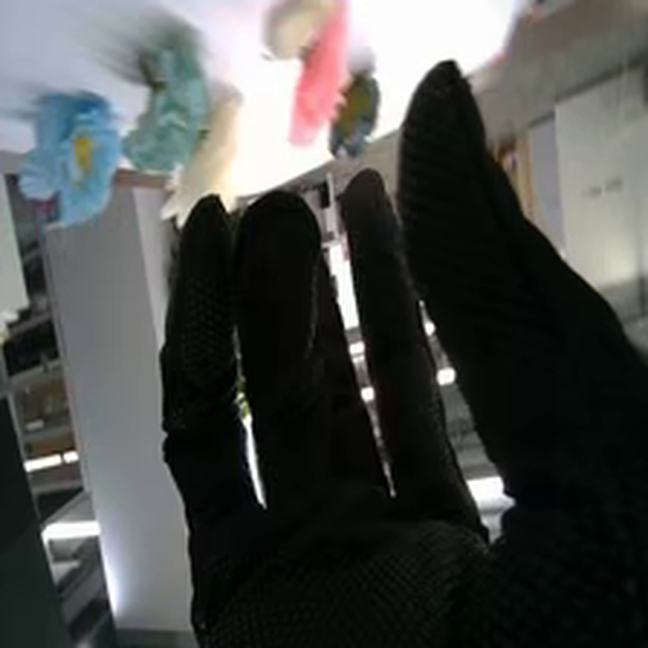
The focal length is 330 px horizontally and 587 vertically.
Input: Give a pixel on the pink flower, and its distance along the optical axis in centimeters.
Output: (322, 73), 18.3 cm
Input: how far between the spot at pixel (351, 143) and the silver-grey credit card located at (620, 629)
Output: I can't tell, because I don't see any silver-grey credit card.
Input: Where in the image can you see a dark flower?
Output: (354, 114)
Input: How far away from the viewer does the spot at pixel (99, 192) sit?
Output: 20.9 cm
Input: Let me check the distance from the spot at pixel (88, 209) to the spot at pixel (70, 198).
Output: 1.2 cm
